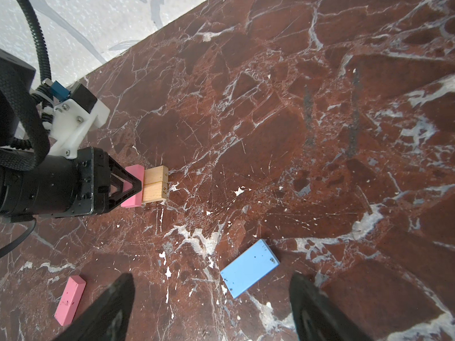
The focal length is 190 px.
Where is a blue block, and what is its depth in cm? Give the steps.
Position in the image: (257, 261)
Edge pixels: (226, 285), (271, 250)
Span in pixels = √((271 - 226)² + (285 - 250)²) = 57 px
Physical span ≈ 6.1 cm
Distance = focal length · physical span / span in pixels = 190 · 6.1 / 57 = 20.3 cm
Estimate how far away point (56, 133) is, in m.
0.213
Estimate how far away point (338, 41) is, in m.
0.254
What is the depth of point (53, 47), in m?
0.522
